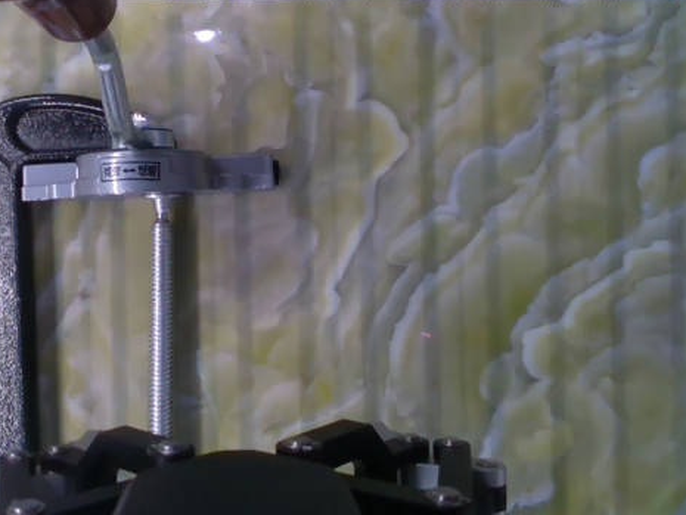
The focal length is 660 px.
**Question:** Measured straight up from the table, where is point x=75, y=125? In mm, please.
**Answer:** around 16 millimeters

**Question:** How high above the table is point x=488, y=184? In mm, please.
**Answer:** around 0 millimeters

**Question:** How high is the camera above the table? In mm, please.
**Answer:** around 413 millimeters

